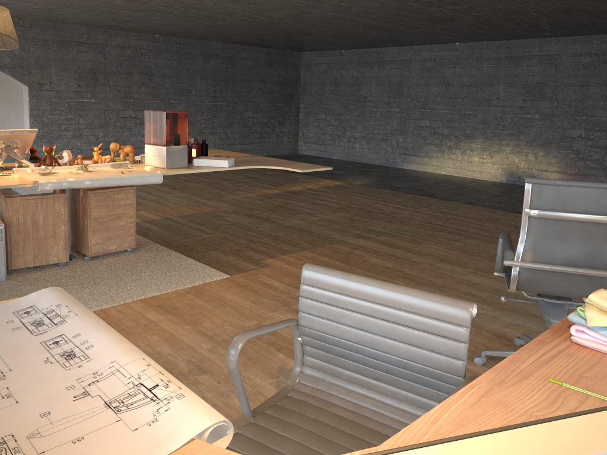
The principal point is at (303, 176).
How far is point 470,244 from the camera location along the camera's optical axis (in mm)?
5008

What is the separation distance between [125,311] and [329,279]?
7.16 feet

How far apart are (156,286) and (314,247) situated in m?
1.57

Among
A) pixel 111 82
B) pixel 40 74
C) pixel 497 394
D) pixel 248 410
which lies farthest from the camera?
pixel 111 82

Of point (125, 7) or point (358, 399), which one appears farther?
point (125, 7)

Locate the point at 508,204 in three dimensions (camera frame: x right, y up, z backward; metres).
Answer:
(2.99, -0.40, -7.61)

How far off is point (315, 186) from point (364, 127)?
4.34 metres

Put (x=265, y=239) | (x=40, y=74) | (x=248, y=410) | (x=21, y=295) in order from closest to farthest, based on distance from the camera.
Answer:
(x=248, y=410) < (x=21, y=295) < (x=265, y=239) < (x=40, y=74)

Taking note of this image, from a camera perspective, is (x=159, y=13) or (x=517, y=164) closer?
(x=159, y=13)

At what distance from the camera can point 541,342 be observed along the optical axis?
1314 mm

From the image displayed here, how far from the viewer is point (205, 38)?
10857 millimetres

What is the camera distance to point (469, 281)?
3.98m

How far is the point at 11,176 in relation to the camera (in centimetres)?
356

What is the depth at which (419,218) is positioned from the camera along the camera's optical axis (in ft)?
20.0

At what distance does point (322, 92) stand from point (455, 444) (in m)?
12.8

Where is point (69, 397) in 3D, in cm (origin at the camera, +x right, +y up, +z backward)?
(-45, -43, -101)

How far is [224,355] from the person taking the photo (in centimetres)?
270

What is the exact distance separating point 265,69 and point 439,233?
824cm

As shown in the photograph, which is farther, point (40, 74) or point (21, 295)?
point (40, 74)

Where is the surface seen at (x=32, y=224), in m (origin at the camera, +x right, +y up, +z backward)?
(-1.95, -0.34, -3.77)

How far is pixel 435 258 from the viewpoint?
4.53 m

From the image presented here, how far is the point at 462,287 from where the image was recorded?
151 inches

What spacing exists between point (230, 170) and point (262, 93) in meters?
3.75
